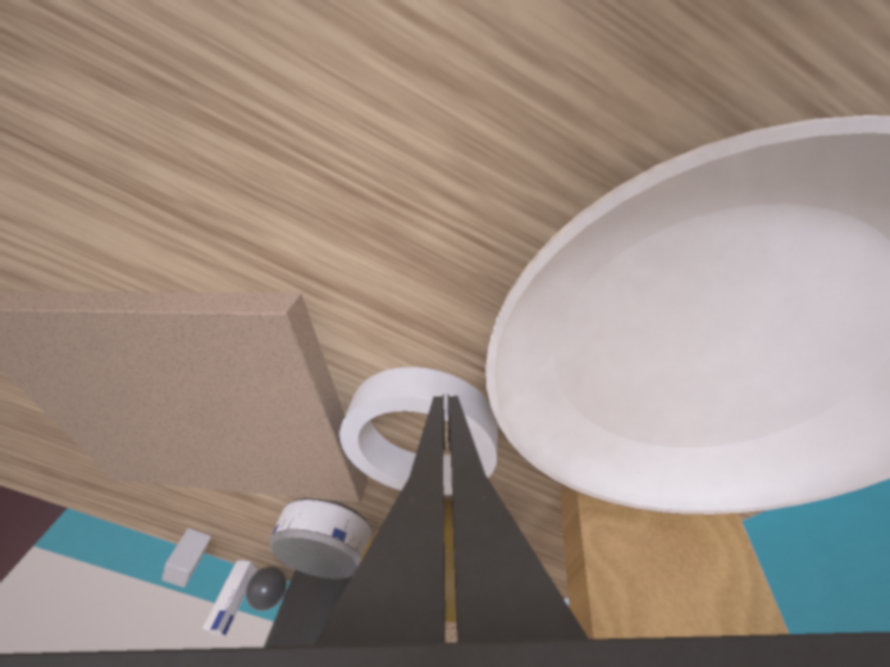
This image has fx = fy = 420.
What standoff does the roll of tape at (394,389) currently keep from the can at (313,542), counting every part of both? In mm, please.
93
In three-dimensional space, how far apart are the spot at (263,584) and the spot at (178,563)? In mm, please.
88
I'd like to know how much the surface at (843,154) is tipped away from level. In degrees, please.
30
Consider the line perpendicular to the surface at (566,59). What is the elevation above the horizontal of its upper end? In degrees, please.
90
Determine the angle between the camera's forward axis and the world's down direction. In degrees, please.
39
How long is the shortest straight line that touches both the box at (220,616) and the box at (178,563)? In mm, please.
37
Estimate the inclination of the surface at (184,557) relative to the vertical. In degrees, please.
0
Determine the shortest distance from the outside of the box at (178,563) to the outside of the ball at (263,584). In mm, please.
58
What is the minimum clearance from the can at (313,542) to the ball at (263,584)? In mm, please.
100
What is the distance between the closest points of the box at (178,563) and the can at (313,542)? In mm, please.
122
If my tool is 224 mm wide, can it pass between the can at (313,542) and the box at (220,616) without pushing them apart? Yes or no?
no
